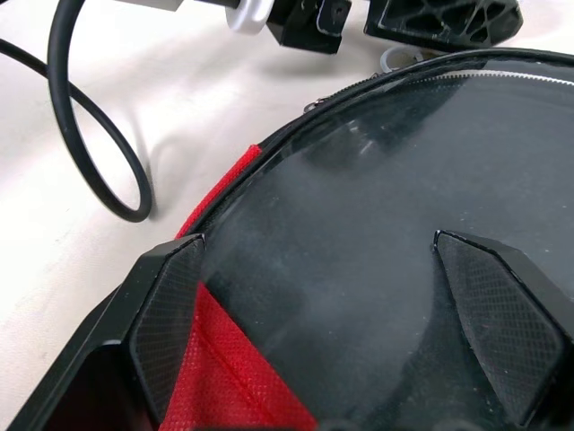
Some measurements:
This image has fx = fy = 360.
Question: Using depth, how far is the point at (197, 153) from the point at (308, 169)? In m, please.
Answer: 0.066 m.

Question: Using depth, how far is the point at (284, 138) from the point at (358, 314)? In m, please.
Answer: 0.067 m.

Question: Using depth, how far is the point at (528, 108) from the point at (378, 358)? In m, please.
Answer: 0.111 m.

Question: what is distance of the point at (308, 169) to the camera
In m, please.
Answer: 0.128 m.

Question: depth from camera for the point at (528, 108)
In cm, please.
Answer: 13.2 cm.

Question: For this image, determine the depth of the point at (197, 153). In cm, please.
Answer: 16.9 cm.

